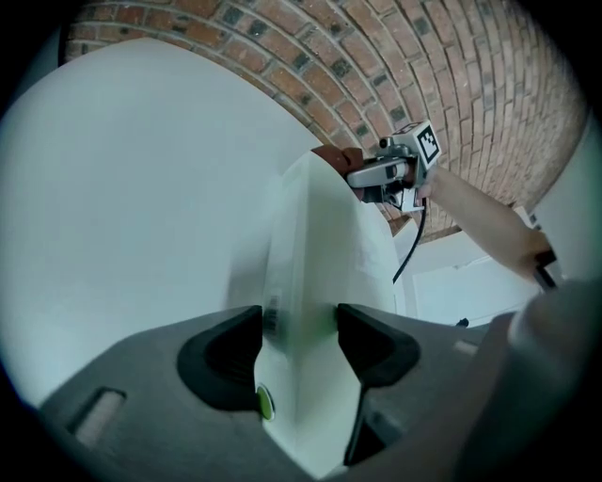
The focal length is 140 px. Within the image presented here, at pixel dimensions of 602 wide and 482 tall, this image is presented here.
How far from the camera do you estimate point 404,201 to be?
0.23 meters

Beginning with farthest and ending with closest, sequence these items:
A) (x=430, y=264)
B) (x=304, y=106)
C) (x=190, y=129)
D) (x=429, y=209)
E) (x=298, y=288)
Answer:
(x=430, y=264)
(x=429, y=209)
(x=304, y=106)
(x=190, y=129)
(x=298, y=288)

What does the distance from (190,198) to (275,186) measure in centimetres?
10.5

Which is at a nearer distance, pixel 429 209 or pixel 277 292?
pixel 277 292

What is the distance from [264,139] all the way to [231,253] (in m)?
0.19

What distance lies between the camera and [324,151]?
0.649 feet

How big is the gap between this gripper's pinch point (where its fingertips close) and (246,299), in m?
0.05

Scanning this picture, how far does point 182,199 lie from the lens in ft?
0.32

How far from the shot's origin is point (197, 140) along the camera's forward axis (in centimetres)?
11.5

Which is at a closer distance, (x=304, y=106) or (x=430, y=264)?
(x=304, y=106)

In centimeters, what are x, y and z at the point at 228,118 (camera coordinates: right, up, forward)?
(-10.2, 17.2, 15.3)

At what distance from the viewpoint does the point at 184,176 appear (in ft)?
0.33

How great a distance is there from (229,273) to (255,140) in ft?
0.61

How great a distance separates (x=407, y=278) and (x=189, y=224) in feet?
4.63

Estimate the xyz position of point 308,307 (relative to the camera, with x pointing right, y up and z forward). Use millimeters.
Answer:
(6, -43, 85)

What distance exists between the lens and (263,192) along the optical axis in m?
0.16

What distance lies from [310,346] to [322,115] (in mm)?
468

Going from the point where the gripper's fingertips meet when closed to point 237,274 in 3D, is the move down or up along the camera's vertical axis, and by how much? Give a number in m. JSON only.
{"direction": "up", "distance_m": 0.023}

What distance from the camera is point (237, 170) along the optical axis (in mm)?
145

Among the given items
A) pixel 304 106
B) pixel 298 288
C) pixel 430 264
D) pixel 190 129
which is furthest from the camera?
pixel 430 264

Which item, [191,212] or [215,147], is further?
[215,147]

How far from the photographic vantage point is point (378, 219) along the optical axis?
58.5 centimetres

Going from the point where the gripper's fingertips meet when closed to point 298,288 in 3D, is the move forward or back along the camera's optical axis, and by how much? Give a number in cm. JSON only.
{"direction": "back", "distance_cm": 2.3}

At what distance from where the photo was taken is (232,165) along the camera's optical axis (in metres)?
0.14

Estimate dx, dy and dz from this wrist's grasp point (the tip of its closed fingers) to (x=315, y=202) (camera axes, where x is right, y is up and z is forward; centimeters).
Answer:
(0.5, 8.3, 0.6)

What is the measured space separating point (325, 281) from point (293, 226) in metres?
0.05

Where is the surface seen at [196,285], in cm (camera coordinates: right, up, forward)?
(-7.7, -3.5, 8.9)
